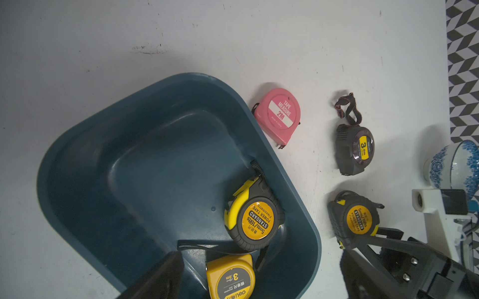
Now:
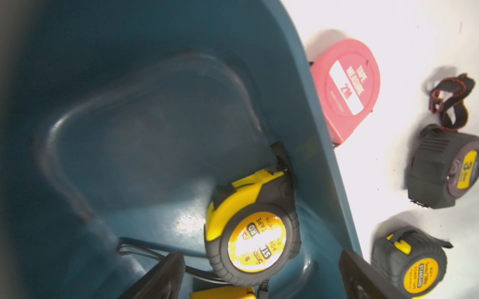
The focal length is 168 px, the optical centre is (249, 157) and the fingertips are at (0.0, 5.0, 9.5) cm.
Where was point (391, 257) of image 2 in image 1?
[334, 209]
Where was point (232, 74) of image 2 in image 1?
[214, 117]
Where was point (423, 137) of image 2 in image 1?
[338, 133]
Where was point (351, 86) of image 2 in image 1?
[282, 112]
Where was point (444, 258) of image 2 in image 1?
[371, 204]
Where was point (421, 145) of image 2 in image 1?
[337, 138]
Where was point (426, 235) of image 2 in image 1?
[357, 193]
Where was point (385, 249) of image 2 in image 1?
[331, 206]
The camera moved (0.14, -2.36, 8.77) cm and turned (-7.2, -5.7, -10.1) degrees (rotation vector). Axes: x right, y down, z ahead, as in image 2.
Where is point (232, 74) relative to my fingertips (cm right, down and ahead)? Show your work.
Same point in image 1: (214, 117)
Lens distortion: small, but non-square pixels can throw off triangulation
Depth by eye ≈ 12.1 cm
Right of the camera ≈ -1.2 cm
Down from the camera ≈ -5.6 cm
Offset = (right, down, depth) − fingertips = (-1.2, -5.6, 12.1) − (0.0, 5.0, 9.5) = (-1.2, -10.6, 2.6) cm
Between the fingers? no
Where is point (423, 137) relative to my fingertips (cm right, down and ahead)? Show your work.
Same point in image 1: (338, 133)
Lens distortion: small
Corrected for the turn = (338, 133) rotated by (7.2, 5.7, 10.1) degrees = (368, 128)
Disparity in x = 368 − 423 = -55 px
Pixels from centre = 368 − 249 = 119 px
Depth = (focal length × move right − pixels from centre × move ahead) / disparity = (168 × 0.14 − 119 × 8.77) / (-55) = (23.52 − 1043.63) / (-55) = -1020.11 / (-55) = 18.5 cm
Right of the camera = (x − centre x) × depth / focal length = (423 − 249) × 18.5 / 168 = 19.2 cm
Down from the camera = (y − centre y) × depth / focal length = (137 − 157) × 18.5 / 168 = -2.2 cm
Offset = (right, down, depth) − fingertips = (19.2, -2.2, 18.5) − (0.0, 5.0, 9.5) = (19.2, -7.2, 9.0) cm
Between the fingers? no
